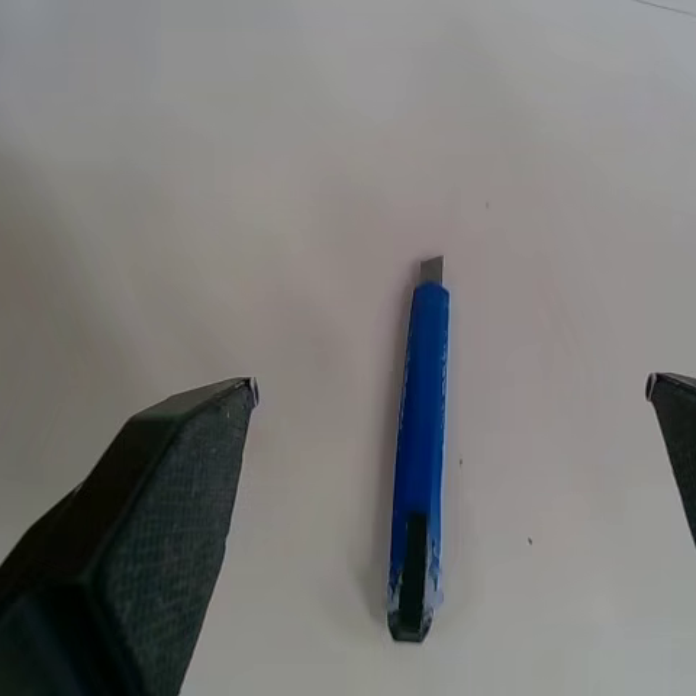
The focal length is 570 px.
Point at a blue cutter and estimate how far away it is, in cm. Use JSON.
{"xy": [418, 451], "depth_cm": 18.1}
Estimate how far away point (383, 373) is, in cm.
19.8
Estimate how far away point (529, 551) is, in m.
0.176
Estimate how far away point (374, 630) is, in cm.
16.4
